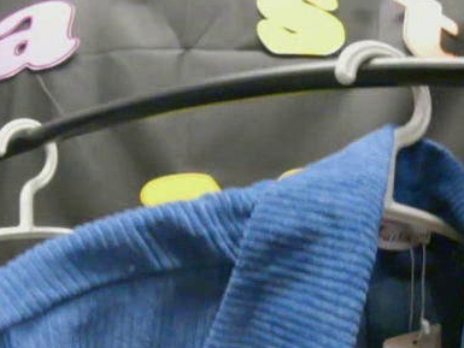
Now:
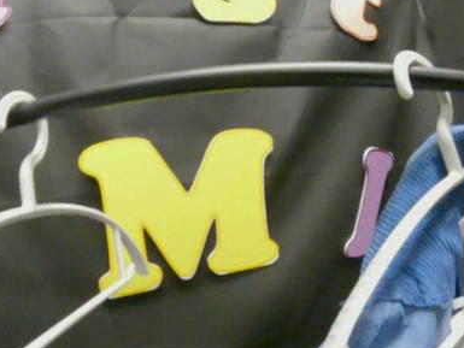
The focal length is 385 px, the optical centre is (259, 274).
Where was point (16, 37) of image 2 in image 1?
[85, 69]
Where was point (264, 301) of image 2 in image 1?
out of view
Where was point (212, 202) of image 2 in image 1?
hidden
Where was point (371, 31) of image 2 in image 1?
[451, 62]
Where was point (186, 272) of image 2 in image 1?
hidden
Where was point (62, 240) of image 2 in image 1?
hidden
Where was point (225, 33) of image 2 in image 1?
[293, 66]
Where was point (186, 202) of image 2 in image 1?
hidden
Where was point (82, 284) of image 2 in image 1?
hidden
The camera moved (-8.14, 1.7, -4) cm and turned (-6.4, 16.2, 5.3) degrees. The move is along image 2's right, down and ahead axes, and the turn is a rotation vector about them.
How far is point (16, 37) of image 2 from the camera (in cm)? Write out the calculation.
In image 1: (85, 69)
Lens distortion: too large to triangulate
Depth by eye ~ 41.8 cm
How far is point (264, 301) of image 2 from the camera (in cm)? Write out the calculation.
In image 1: out of view, so can't triangulate
Depth by eye ~ 71.3 cm
